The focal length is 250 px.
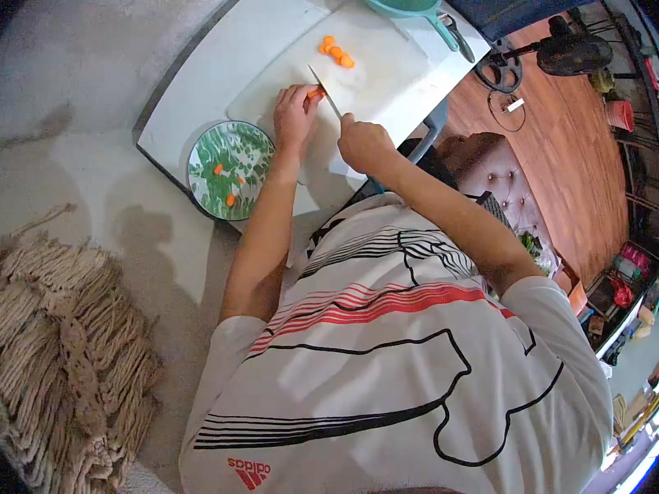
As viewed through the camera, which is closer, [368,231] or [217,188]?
[368,231]

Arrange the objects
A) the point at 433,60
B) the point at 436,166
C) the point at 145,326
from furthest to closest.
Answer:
the point at 436,166 > the point at 433,60 > the point at 145,326

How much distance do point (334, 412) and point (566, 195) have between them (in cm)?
227.9

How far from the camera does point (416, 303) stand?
215 mm

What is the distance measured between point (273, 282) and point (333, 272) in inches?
4.78

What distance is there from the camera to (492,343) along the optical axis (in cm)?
16.1

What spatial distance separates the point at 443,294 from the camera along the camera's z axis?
21.6 centimetres

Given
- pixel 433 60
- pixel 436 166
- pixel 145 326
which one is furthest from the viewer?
pixel 436 166

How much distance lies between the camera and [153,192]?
1.485ft

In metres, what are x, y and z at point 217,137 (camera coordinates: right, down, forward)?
(-0.241, -0.234, 0.469)

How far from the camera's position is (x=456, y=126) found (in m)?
1.25

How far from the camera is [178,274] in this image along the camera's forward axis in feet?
1.30

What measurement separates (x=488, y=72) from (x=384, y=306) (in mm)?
1654

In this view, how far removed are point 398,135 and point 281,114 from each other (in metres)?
0.25

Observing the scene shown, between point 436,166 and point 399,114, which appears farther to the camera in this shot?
point 436,166

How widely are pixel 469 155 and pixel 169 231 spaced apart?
1156mm

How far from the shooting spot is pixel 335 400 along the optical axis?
0.17 meters

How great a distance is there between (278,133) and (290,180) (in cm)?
9.6

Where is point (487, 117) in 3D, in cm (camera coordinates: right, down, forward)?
(97.3, -79.2, 117.7)

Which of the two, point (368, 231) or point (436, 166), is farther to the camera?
point (436, 166)

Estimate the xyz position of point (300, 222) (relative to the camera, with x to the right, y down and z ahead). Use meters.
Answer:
(-0.063, -0.052, 0.541)

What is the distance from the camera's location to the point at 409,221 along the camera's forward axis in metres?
0.34

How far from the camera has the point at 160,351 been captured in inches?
9.38
